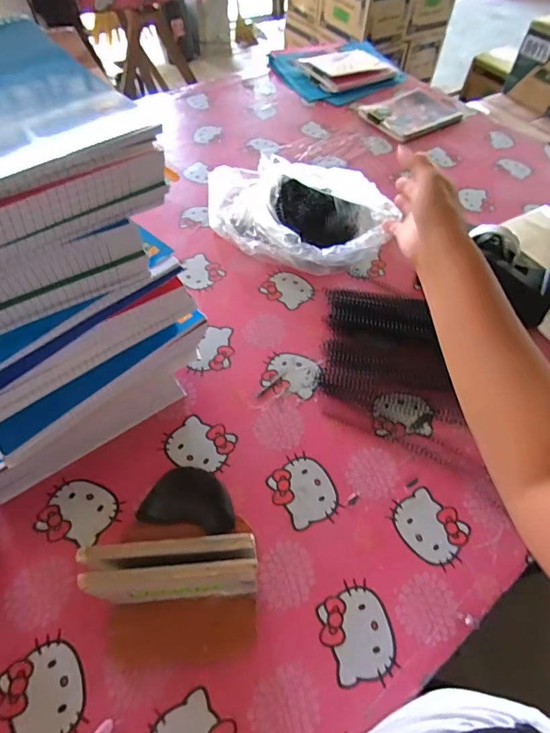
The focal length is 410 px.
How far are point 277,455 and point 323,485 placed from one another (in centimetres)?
6.7

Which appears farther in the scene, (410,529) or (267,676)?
(410,529)

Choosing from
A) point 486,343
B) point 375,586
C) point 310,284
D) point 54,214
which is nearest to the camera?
point 54,214

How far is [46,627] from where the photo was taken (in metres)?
0.415

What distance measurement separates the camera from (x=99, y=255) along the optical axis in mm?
332

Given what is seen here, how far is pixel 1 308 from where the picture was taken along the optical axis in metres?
0.319

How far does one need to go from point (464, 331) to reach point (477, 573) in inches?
11.41

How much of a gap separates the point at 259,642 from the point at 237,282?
0.500 metres

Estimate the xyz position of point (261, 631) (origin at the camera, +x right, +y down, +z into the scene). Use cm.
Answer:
(-1.3, 27.1, 42.2)

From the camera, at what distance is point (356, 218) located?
29.33 inches

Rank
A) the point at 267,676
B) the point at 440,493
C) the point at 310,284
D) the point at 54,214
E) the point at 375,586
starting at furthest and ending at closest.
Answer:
the point at 310,284 > the point at 440,493 > the point at 375,586 > the point at 267,676 > the point at 54,214

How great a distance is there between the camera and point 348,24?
2.249 metres

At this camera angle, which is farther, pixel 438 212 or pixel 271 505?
pixel 271 505

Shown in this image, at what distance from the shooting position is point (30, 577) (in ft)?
1.441

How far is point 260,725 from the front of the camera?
0.383 meters

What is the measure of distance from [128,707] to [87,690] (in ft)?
0.137

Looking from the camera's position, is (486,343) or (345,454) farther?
(345,454)

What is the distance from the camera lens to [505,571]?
1.511 feet

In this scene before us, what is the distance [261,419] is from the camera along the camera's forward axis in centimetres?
55.3

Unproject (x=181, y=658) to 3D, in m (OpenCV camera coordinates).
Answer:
(-0.091, 0.284, 0.402)

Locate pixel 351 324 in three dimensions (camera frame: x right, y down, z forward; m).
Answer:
(0.119, -0.065, 0.637)

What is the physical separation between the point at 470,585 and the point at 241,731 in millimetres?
275

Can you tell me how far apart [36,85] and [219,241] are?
0.452 metres
